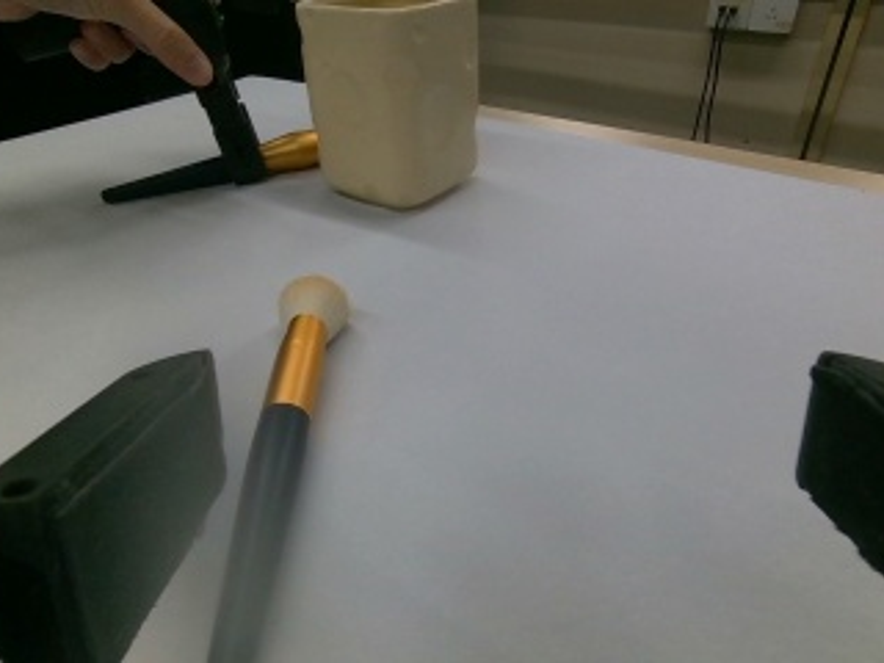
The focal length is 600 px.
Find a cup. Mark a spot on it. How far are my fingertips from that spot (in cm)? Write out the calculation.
Where the fingertips would meet: at (501, 376), depth ≈ 11.2 cm
Cup: at (388, 48), depth ≈ 30.1 cm
Ahead = object depth - fingertip depth = 30.1 - 11.2 = 18.9 cm
Right of the fingertips ≈ -4.2 cm
Down from the fingertips ≈ -15.2 cm
Total distance = sqrt(ahead^2 + right^2 + down^2) = sqrt(18.9^2 + (-4.2)^2 + (-15.2)^2) = 24.6 cm
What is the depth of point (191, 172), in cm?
39.0
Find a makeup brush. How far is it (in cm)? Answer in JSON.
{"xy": [316, 308], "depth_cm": 23.7}
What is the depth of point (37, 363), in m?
0.246
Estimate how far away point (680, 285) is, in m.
0.283
